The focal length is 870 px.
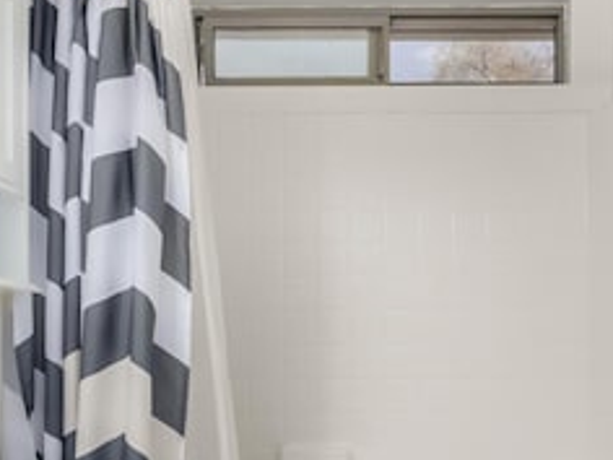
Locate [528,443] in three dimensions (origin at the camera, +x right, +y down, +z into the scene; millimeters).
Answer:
(672, 643, 2522)

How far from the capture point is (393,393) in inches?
103

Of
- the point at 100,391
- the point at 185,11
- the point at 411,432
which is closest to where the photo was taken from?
the point at 100,391

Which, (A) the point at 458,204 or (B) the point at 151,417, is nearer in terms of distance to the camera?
(B) the point at 151,417

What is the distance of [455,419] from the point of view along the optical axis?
2565mm

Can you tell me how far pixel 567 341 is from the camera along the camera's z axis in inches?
100

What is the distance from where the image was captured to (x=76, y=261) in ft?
5.64

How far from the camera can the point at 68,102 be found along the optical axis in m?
1.79

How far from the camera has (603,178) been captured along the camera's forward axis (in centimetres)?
257

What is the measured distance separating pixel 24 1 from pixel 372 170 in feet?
4.02

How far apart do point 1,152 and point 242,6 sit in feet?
4.80

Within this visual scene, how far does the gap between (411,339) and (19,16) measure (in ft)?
4.66

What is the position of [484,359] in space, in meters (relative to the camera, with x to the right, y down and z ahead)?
(0.54, 0.40, 2.58)

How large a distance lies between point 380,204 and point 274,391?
2.16 feet

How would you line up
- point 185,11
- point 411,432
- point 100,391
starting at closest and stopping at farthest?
1. point 100,391
2. point 185,11
3. point 411,432

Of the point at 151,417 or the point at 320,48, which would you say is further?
the point at 320,48

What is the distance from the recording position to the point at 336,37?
292 cm

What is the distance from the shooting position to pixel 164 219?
177cm

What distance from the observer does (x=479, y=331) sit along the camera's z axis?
8.51 ft

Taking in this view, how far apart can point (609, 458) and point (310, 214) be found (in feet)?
3.83

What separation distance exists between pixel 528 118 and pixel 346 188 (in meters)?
0.59

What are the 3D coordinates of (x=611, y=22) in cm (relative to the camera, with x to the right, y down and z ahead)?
(94, -63, 270)

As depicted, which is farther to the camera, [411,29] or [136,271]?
[411,29]
